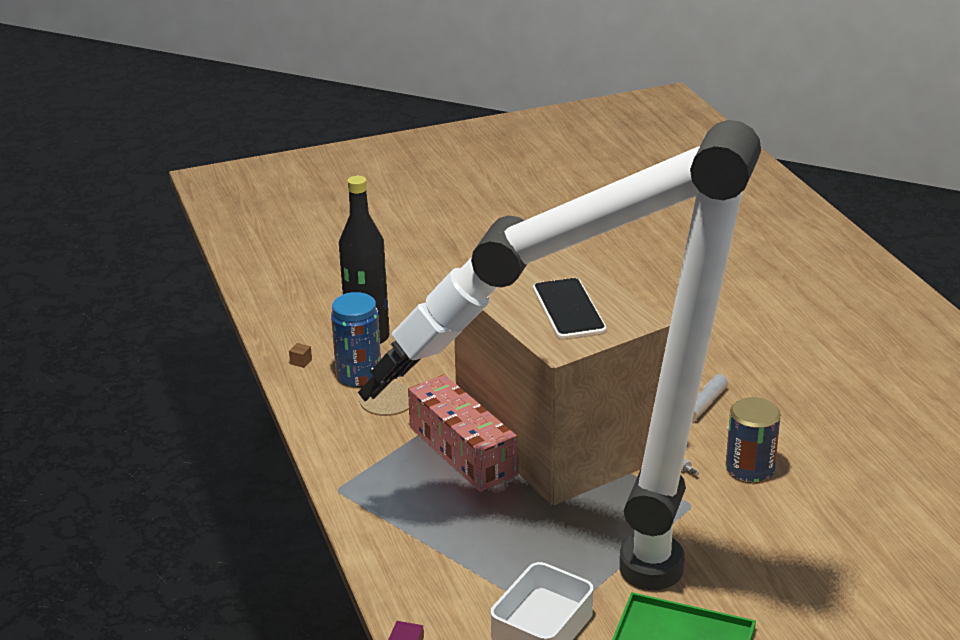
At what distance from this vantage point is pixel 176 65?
5495 mm

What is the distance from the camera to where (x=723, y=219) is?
176.7 cm

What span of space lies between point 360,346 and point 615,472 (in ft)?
1.553

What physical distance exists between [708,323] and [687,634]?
435mm

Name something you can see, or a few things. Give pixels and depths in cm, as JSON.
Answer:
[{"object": "phone", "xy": [569, 308], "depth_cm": 222.2}, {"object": "can", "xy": [752, 439], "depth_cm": 222.5}]

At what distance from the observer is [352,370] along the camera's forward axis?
248.2 cm

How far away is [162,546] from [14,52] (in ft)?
9.786

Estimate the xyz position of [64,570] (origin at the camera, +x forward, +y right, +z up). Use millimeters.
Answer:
(3200, -875, -527)

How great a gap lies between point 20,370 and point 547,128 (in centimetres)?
150.9

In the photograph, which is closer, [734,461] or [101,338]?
[734,461]

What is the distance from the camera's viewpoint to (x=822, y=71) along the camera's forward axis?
14.942ft

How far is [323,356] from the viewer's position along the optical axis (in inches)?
101.74

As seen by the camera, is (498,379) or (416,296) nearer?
(498,379)

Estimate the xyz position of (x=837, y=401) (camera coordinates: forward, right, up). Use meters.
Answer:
(2.443, 0.575, -0.131)

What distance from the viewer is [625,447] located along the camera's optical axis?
2.262 m

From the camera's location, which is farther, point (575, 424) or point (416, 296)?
point (416, 296)

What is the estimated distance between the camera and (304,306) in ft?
8.931

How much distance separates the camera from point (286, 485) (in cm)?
342.7
